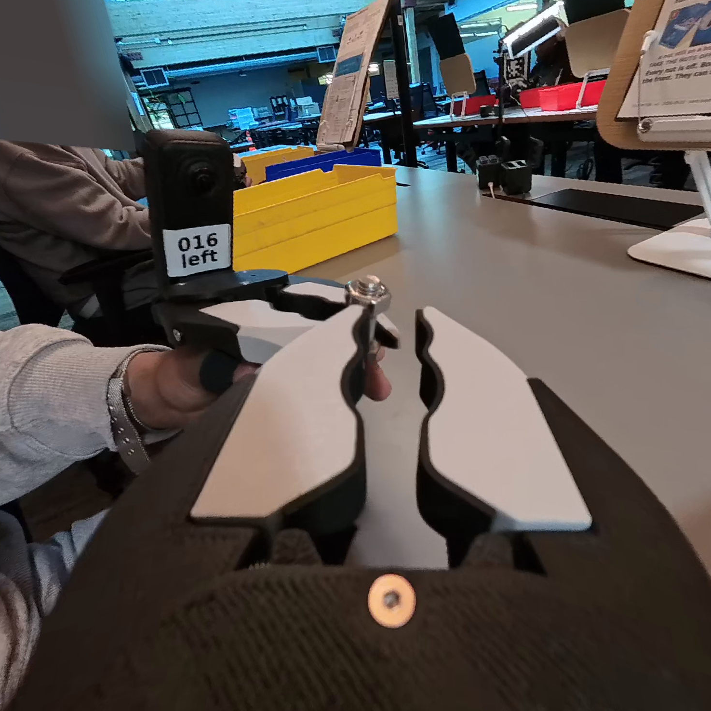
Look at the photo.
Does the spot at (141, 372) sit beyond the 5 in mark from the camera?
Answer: Yes.
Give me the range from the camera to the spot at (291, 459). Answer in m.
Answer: 0.077 m.
